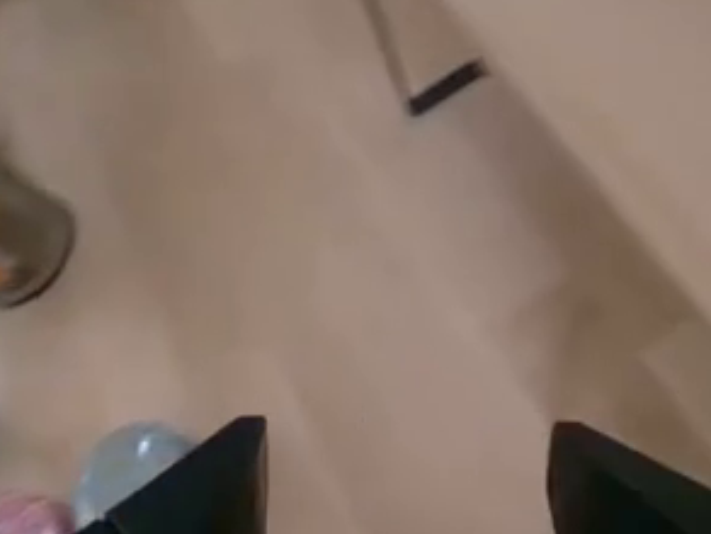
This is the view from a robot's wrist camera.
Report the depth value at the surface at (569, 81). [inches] 9.0 in
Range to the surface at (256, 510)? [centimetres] 9.3 cm
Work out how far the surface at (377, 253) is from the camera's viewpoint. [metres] 0.397 m
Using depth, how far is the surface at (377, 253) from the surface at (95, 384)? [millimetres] 166 mm
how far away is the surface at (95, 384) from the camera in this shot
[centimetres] 41.6 cm
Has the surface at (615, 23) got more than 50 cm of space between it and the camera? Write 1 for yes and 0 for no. 0
